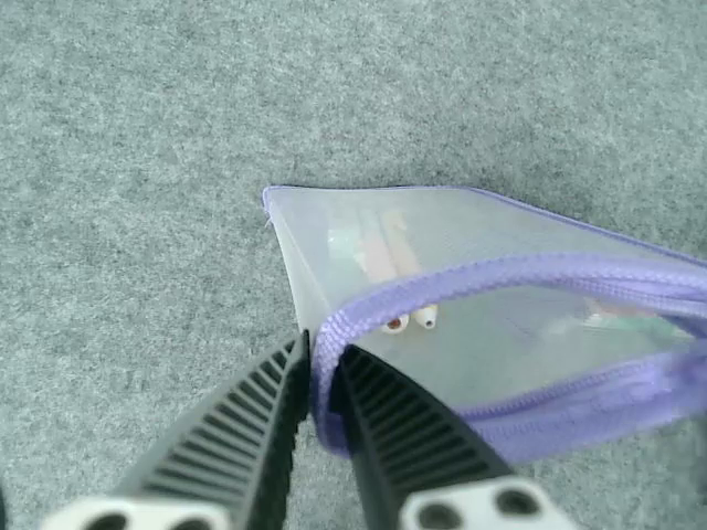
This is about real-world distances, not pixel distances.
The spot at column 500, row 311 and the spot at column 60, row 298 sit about 0.23 meters from each other.
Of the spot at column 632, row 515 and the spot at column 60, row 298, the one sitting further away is the spot at column 632, row 515.
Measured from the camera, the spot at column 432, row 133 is 0.29 meters away.
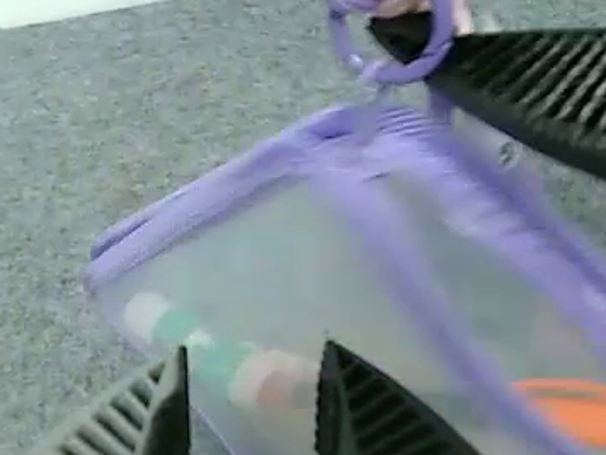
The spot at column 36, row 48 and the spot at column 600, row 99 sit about 0.36 meters from each other.
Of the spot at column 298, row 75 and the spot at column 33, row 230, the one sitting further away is the spot at column 298, row 75.
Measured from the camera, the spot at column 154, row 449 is 0.11 meters away.
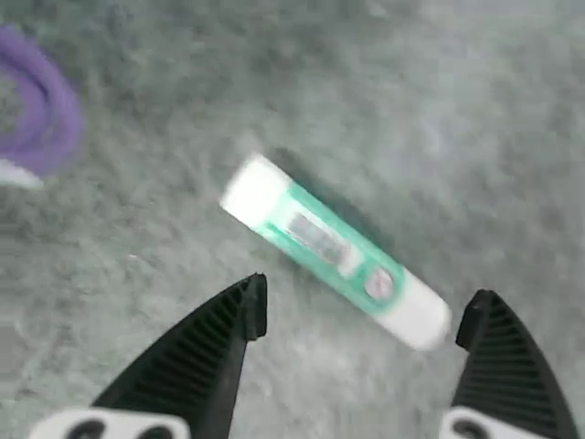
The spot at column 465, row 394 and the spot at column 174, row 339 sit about 0.06 meters from each other.
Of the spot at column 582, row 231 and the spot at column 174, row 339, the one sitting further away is the spot at column 582, row 231.
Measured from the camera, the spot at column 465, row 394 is 0.08 meters away.
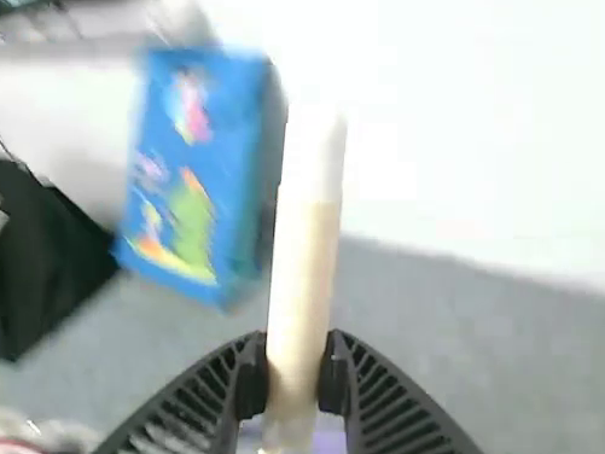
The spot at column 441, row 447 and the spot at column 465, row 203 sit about 0.46 meters from each other.
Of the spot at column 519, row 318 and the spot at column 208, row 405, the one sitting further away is the spot at column 519, row 318.
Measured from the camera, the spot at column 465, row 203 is 0.52 meters away.
